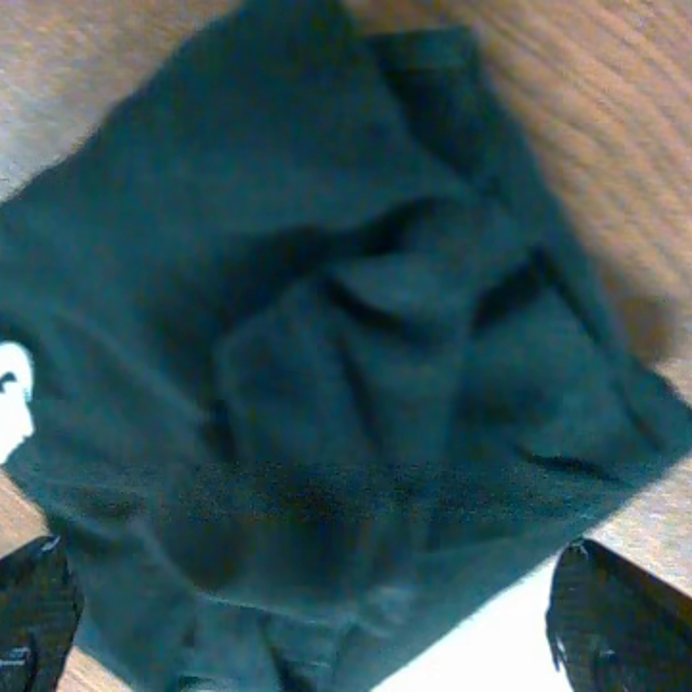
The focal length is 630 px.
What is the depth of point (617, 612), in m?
0.077
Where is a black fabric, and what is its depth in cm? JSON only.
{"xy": [348, 406], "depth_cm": 14.3}
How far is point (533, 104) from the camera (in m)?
0.178
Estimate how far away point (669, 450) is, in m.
0.158
